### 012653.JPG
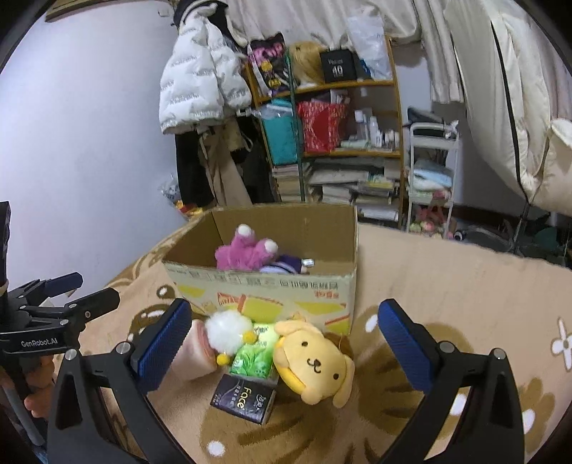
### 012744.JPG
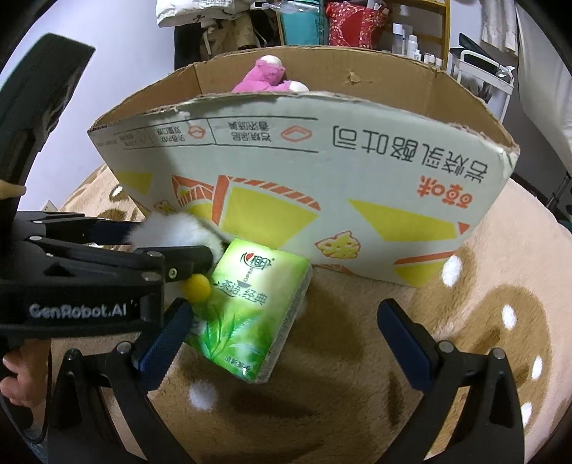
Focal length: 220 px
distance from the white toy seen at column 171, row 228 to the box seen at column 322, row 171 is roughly 9.7 cm
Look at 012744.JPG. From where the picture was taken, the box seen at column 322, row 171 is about 7.8 cm away.
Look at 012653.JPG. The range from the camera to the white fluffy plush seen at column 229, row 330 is 24.3 cm.
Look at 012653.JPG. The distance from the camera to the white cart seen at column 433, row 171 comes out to 72.8 cm.
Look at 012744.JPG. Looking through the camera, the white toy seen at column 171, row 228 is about 12.4 cm away.
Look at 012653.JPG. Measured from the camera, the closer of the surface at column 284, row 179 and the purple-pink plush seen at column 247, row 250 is the purple-pink plush seen at column 247, row 250.
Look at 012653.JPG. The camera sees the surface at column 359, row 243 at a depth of 40.4 cm.
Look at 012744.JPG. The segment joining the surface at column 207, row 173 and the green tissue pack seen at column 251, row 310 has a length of 7.1 cm.
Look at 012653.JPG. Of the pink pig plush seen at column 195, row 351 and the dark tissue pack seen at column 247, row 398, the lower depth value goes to the dark tissue pack.
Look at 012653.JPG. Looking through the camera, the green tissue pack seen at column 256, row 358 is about 21.6 cm away.
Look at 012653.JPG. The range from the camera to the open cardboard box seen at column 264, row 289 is 22.8 cm.
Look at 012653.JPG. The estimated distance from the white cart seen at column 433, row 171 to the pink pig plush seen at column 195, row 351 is 96.4 cm.
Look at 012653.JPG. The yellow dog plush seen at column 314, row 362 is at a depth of 18.9 cm.
